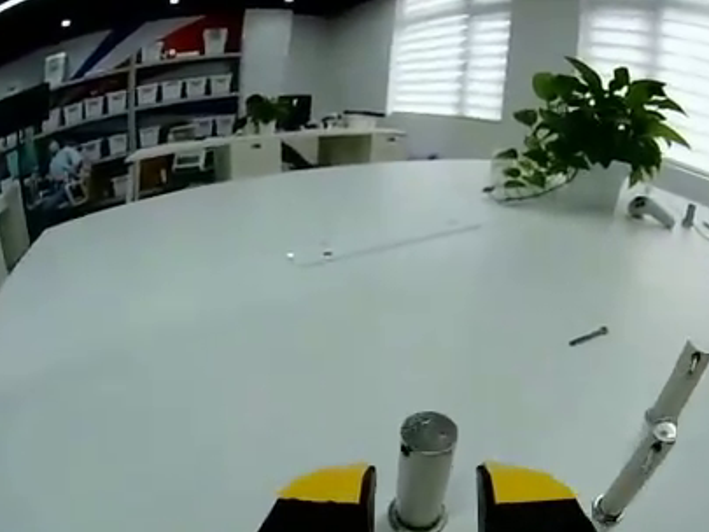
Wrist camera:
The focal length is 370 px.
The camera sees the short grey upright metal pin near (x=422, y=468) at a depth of 4.3 inches.
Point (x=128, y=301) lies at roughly 13.0 inches from the camera.
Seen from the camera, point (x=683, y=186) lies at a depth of 59.2 inches.
